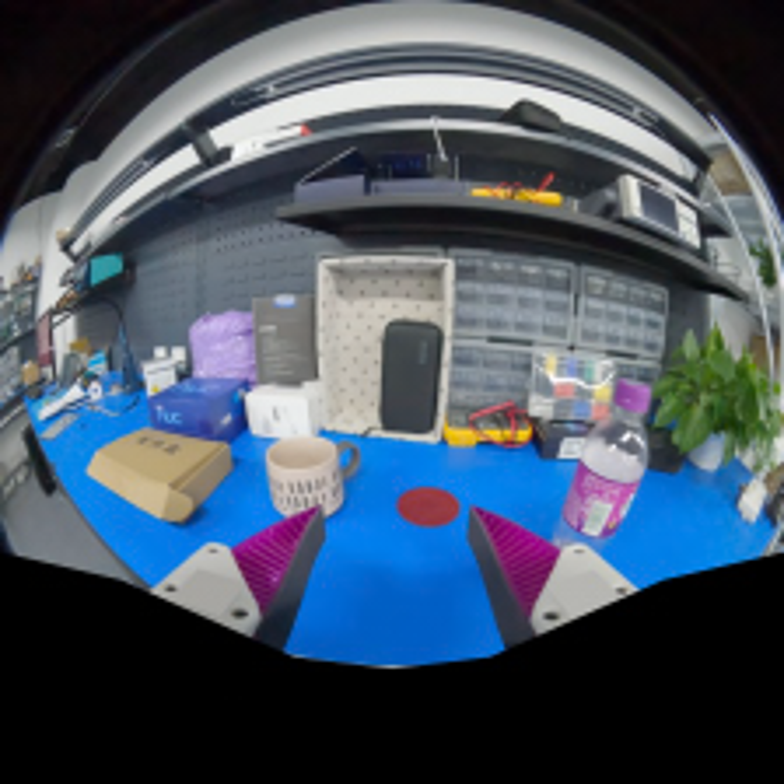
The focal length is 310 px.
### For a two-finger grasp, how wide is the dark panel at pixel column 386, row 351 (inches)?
4.1 inches

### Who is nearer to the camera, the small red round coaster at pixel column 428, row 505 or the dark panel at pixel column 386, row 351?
The small red round coaster

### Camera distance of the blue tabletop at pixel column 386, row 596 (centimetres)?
26.0 centimetres

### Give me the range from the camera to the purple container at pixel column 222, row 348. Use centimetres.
63.3 centimetres

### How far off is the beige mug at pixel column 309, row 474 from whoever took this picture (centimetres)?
33.9 centimetres

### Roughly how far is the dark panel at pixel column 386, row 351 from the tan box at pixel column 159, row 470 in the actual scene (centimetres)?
43.3 centimetres

